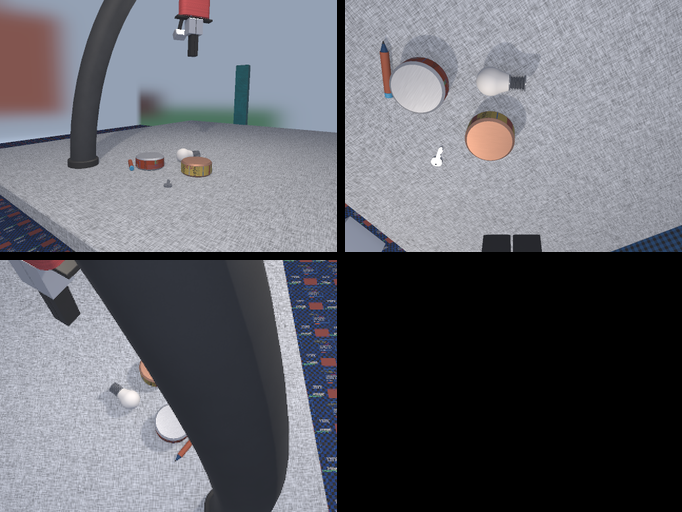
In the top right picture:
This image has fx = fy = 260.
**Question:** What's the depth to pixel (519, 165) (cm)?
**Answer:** Close to 50.5 centimeters.

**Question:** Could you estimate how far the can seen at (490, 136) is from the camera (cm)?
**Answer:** I'd estimate 43.5 centimeters.

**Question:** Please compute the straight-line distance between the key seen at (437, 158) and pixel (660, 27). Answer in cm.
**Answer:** The distance is about 43.1 centimeters.

